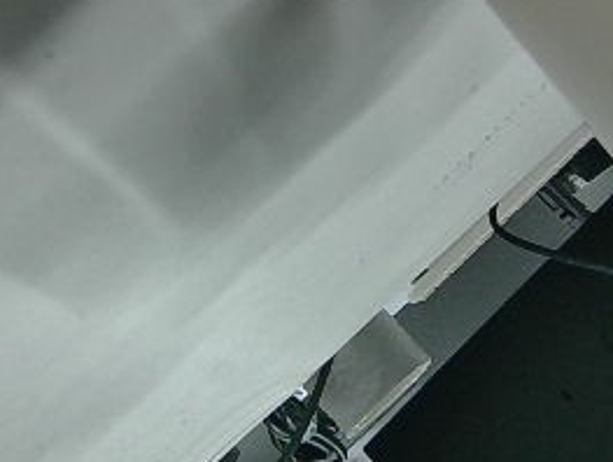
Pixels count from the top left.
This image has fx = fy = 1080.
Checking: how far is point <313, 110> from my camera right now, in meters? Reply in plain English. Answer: From the lens, point <313, 110> is about 0.227 m away.
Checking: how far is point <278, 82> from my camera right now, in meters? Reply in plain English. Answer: From the lens, point <278, 82> is about 0.202 m away.
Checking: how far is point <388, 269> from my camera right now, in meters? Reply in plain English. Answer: From the lens, point <388, 269> is about 0.431 m away.
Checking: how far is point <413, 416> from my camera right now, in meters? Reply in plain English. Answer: From the lens, point <413, 416> is about 0.727 m away.
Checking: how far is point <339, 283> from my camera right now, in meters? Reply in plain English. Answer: From the lens, point <339, 283> is about 0.384 m away.
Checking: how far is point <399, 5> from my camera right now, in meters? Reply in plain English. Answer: From the lens, point <399, 5> is about 0.215 m away.
